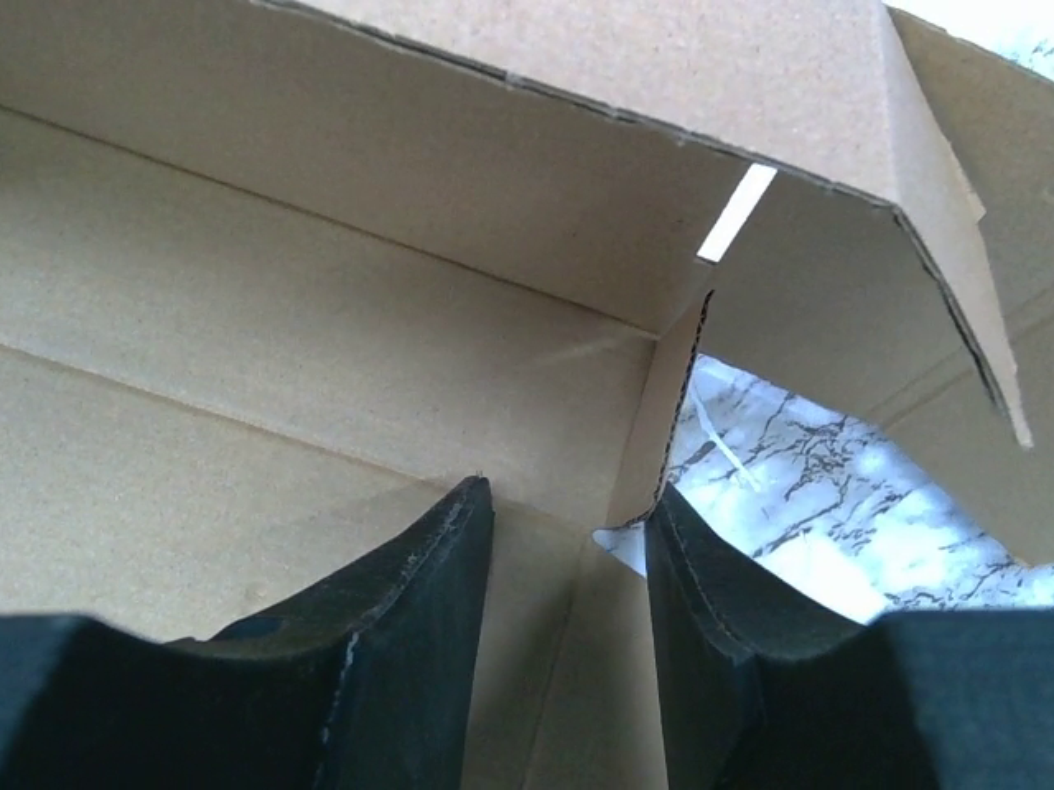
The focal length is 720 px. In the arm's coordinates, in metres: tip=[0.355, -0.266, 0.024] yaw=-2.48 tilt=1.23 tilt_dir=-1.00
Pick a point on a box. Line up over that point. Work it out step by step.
Box: pixel (303, 280)
Spot straight below the gripper: (557, 501)
Gap right in the image ≈ -0.059 m
Gap up in the image ≈ 0.047 m
Image right, in the arm's axes = (cos(yaw), sin(yaw)) = (cos(-2.48), sin(-2.48)) = (-0.789, -0.614)
Image up, in the arm's axes = (-sin(yaw), cos(yaw)) = (0.614, -0.789)
Move = gap right · image right + gap up · image up = -0.059 · (-0.789, -0.614) + 0.047 · (0.614, -0.789) = (0.075, -0.001) m
Target = tip + move = (0.355, -0.266) + (0.075, -0.001) = (0.430, -0.267) m
Length of the move = √(0.075² + (-0.001)²) = 0.075 m
Lined up before the move (within 0.02 m)? 0.075 ≥ 0.02, so no
